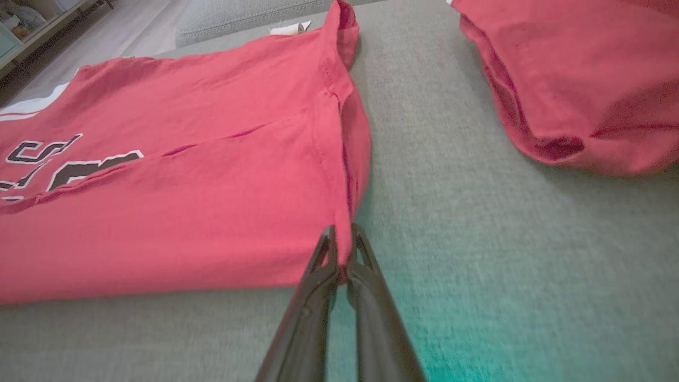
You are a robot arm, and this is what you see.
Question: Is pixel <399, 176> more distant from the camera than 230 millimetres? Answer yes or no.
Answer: No

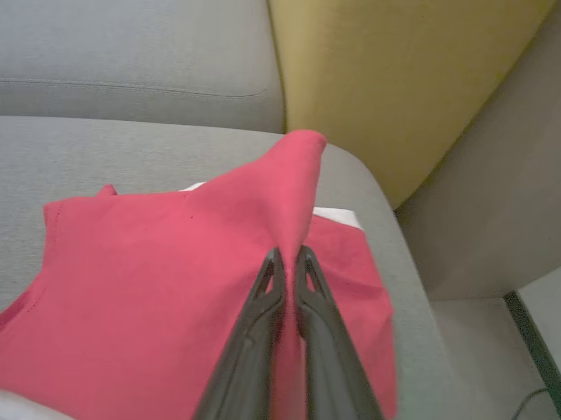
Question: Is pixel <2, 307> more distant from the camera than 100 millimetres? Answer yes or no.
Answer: Yes

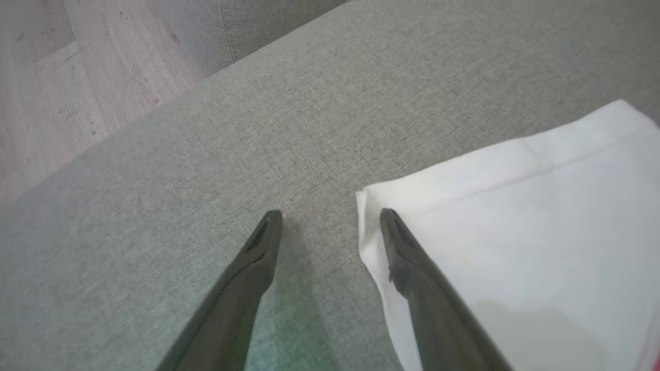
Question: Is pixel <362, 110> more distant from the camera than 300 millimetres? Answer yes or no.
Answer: No

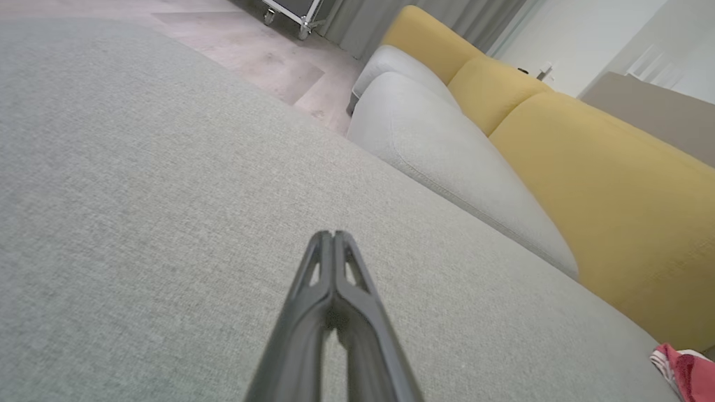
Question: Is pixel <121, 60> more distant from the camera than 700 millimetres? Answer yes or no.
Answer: No

